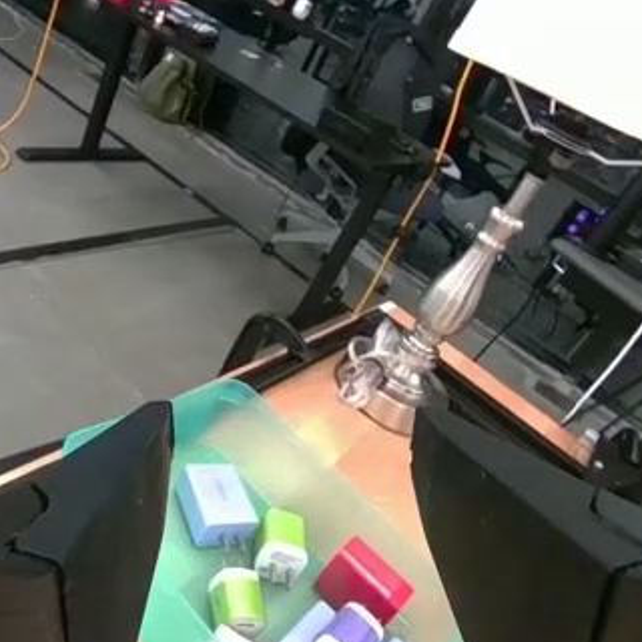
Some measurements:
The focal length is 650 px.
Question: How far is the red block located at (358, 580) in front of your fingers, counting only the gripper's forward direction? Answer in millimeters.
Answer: 258 mm.

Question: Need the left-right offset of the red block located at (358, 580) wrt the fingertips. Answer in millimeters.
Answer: 77 mm to the right.

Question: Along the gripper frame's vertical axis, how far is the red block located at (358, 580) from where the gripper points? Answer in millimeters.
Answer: 264 mm down.

